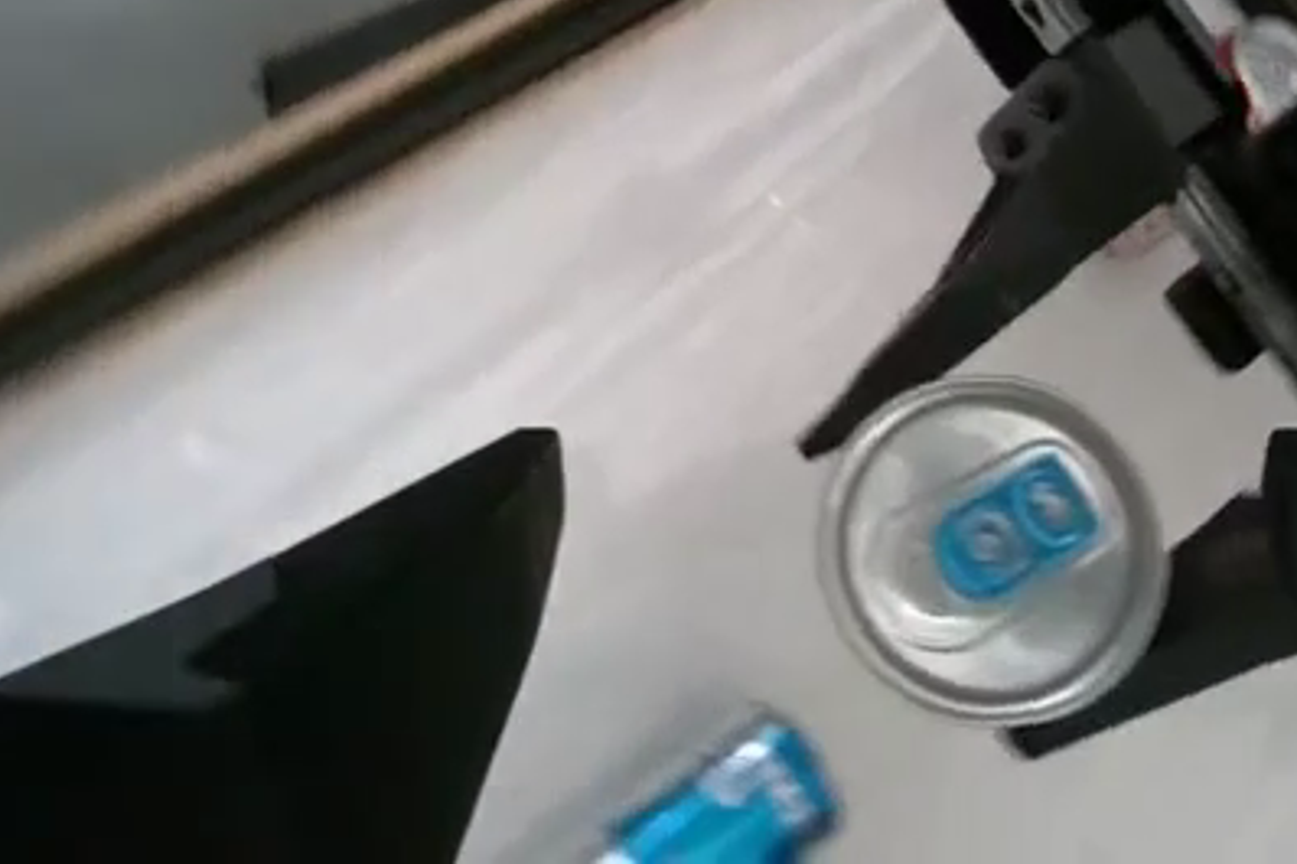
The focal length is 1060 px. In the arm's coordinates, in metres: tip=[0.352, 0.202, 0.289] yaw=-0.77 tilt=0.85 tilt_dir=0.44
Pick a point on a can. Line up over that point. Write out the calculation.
Can: at (989, 526)
Going straight down, the gripper lands at: (523, 674)
Error right in the picture ≈ 0.034 m
Error up in the picture ≈ 0.005 m
Picture right, in the arm's axes = (cos(yaw), sin(yaw)) = (cos(-0.77), sin(-0.77)) = (0.718, -0.696)
Picture up, in the arm's axes = (-sin(yaw), cos(yaw)) = (0.696, 0.718)
Move = error right * picture right + error up * picture up = 0.034 * (0.718, -0.696) + 0.005 * (0.696, 0.718) = (0.028, -0.020) m
New position = tip + move = (0.352, 0.202) + (0.028, -0.020) = (0.380, 0.182) m
Length of the move = sqrt(0.028^2 + (-0.020)^2) = 0.034 m
Lined up to begin with (within 0.02 m)? 0.034 >= 0.02, so no
